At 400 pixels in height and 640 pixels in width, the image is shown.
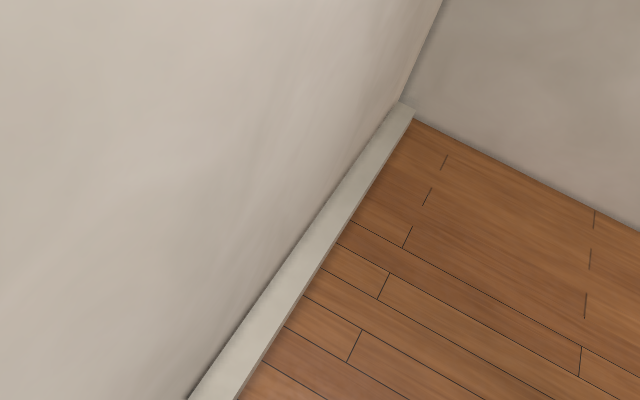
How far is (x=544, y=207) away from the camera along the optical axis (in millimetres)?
2433

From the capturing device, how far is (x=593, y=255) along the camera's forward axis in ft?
7.524

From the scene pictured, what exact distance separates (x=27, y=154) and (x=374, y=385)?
4.754 feet

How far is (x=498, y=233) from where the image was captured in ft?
7.331

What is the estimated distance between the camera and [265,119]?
0.826m

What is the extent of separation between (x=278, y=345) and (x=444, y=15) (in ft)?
5.178

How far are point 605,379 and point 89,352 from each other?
6.067 ft

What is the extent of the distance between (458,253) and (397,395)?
2.280ft

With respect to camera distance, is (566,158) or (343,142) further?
(566,158)

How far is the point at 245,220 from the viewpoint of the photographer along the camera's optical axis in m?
1.027

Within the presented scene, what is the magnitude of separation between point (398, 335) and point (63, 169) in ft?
4.967

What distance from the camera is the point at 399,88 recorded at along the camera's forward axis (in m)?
2.407

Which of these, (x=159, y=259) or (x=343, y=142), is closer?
(x=159, y=259)

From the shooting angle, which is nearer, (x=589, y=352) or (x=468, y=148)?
(x=589, y=352)

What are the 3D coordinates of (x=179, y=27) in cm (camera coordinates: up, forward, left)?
(15.6, 46.8, 12.7)

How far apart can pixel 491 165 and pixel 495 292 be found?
0.775 metres

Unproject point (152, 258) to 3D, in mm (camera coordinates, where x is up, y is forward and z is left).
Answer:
(-77, 683, 221)

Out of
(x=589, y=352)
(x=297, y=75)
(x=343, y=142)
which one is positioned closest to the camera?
(x=297, y=75)

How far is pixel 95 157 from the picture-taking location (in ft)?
1.474

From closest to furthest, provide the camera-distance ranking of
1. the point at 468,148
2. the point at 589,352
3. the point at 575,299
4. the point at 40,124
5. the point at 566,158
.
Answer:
the point at 40,124, the point at 589,352, the point at 575,299, the point at 566,158, the point at 468,148

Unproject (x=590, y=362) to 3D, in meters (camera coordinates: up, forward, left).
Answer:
(-0.596, 1.896, -0.992)

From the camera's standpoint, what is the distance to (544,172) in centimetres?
251.8

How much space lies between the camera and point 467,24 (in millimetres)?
2256
